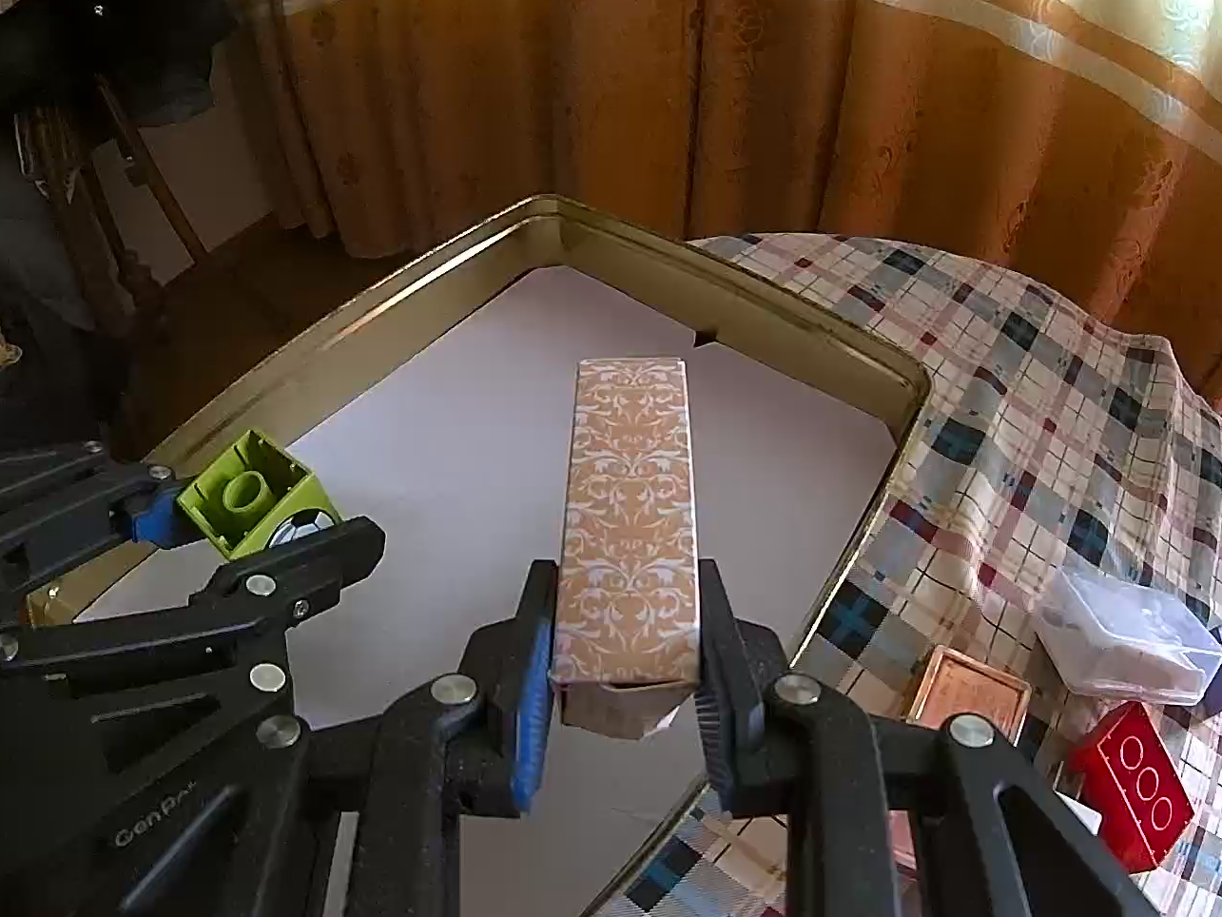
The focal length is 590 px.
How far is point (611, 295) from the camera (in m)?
0.27
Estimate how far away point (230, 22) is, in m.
0.70
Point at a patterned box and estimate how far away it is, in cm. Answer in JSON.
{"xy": [630, 611], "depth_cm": 9.7}
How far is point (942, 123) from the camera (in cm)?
47.4
